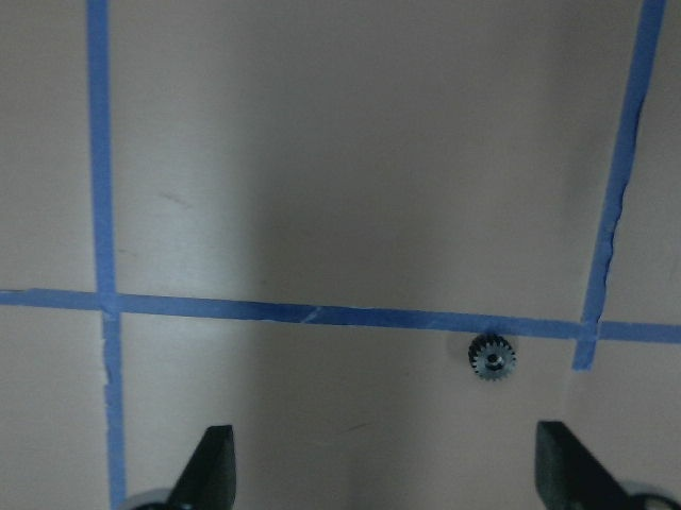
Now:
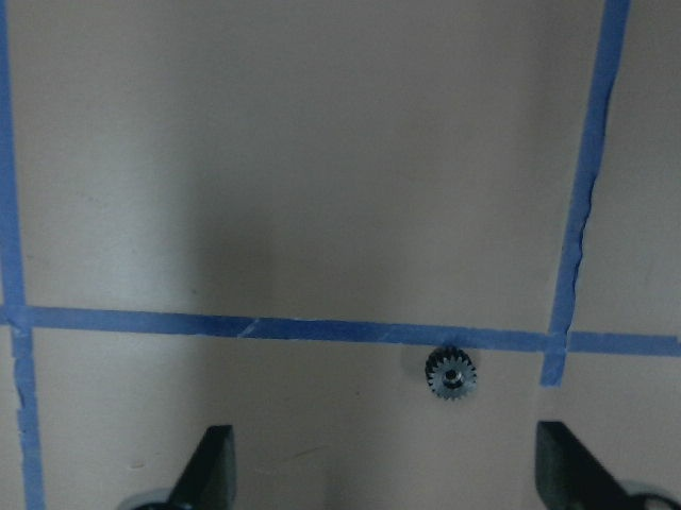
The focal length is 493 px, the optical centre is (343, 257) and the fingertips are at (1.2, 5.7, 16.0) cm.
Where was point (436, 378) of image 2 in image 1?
[479, 361]
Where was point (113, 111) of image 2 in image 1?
[194, 116]
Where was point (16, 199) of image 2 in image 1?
[110, 199]
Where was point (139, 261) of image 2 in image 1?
[216, 254]
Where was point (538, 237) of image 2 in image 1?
[572, 235]
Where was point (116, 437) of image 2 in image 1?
[190, 411]
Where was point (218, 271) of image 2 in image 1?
[284, 263]
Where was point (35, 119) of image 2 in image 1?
[129, 126]
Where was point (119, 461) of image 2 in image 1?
[193, 432]
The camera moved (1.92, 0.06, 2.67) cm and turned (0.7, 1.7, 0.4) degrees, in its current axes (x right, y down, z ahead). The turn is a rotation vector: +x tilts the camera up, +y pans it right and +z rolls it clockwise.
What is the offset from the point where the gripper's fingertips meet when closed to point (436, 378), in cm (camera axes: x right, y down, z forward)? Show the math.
In image 1: (479, 361)
Lens distortion: small
Without the rotation = (479, 361) rotated by (-0.7, -1.7, -0.4) degrees = (464, 366)
Parallax in x = 464 − 436 = 28 px
Pixels from centre = 464 − 343 = 121 px
Depth = (focal length × move right − pixels from centre × move ahead) ÷ parallax = (493 × 1.92 − 121 × 2.67) ÷ 28 = (946.56 − 323.07) ÷ 28 = 623.49 ÷ 28 = 22.3 cm
Right of the camera = (x − centre x) × depth ÷ focal length = (436 − 343) × 22.3 ÷ 493 = 4.2 cm
Down from the camera = (y − centre y) × depth ÷ focal length = (378 − 257) × 22.3 ÷ 493 = 5.5 cm
Offset = (right, down, depth) − fingertips = (4.2, 5.5, 22.3) − (1.2, 5.7, 16.0) = (3.0, -0.2, 6.3) cm
Between the fingers? no
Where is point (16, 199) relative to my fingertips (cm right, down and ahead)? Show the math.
In image 1: (110, 199)
Lens distortion: small
Without the rotation = (110, 199) rotated by (-0.7, -1.7, -0.4) degrees = (92, 206)
Parallax in x = 92 − 16 = 76 px
Pixels from centre = 92 − 343 = -251 px
Depth = (focal length × move right − pixels from centre × move ahead) ÷ parallax = (493 × 1.92 − (-251) × 2.67) ÷ 76 = (946.56 − (-670.17)) ÷ 76 = 1616.73 ÷ 76 = 21.3 cm
Right of the camera = (x − centre x) × depth ÷ focal length = (16 − 343) × 21.3 ÷ 493 = -14.1 cm
Down from the camera = (y − centre y) × depth ÷ focal length = (199 − 257) × 21.3 ÷ 493 = -2.5 cm
Offset = (right, down, depth) − fingertips = (-14.1, -2.5, 21.3) − (1.2, 5.7, 16.0) = (-15.3, -8.2, 5.3) cm
Between the fingers? no
